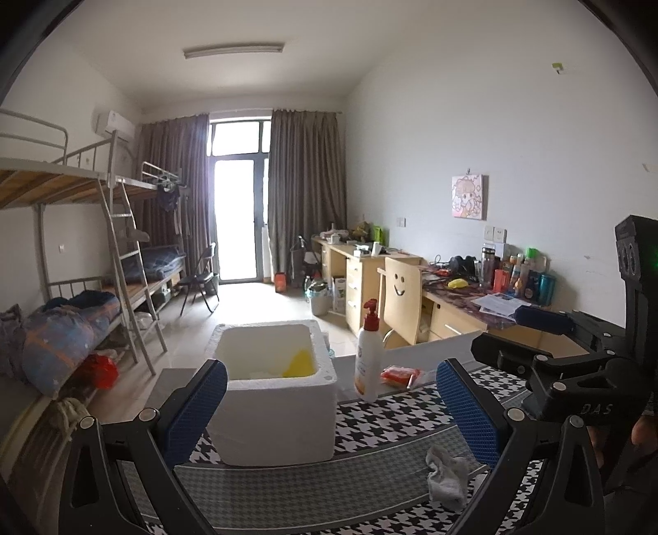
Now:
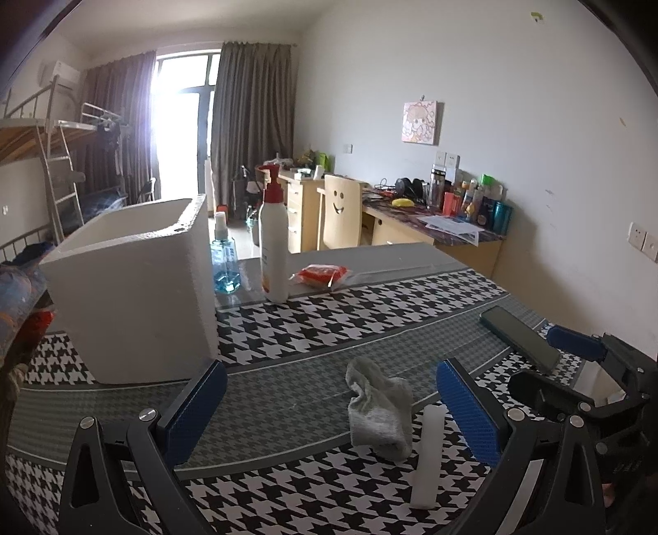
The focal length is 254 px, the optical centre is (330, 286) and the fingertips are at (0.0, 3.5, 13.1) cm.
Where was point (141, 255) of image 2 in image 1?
[302, 395]
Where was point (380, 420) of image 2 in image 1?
[449, 486]
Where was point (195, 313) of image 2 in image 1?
[328, 426]
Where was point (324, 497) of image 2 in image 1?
[411, 533]
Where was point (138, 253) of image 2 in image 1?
[300, 394]
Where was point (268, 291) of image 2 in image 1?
[363, 393]
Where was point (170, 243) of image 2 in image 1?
[324, 388]
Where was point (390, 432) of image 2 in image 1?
[455, 492]
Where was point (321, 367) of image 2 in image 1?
[407, 452]
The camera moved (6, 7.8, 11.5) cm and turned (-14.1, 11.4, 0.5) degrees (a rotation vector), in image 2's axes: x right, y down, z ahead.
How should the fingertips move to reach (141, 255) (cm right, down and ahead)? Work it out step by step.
Same point in image 1: (302, 395)
Lens distortion: too large to triangulate
Depth ≈ 15.2 cm
Right of the camera ≈ -14.4 cm
Down from the camera ≈ -2.4 cm
From the fingertips = (right, down, depth) - fingertips = (-14.4, -2.4, 15.2) - (0.0, 3.5, 13.1) = (-14.4, -5.9, 2.1) cm
Between the fingers? no
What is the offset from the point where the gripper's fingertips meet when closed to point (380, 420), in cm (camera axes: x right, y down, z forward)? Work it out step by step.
Same point in image 1: (449, 486)
Lens distortion: too large to triangulate
Depth ≈ 18.4 cm
Right of the camera ≈ 4.0 cm
Down from the camera ≈ 11.0 cm
From the fingertips = (right, down, depth) - fingertips = (4.0, 11.0, 18.4) - (0.0, 3.5, 13.1) = (4.0, 7.5, 5.3) cm
Between the fingers? no
